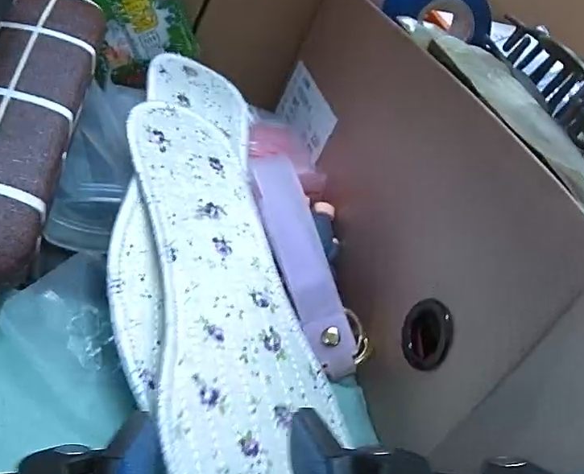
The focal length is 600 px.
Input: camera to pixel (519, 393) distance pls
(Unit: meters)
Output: Pixel (519, 393) sits about 0.184 meters away.
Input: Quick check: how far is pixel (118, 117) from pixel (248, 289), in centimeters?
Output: Close to 10.9 centimeters.
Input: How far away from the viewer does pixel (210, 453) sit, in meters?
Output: It's 0.168 meters away.
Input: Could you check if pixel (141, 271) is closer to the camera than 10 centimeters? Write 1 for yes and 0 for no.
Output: 0
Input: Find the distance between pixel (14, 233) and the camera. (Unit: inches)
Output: I'd say 6.7 inches.
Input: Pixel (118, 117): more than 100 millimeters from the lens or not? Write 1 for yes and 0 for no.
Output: 1
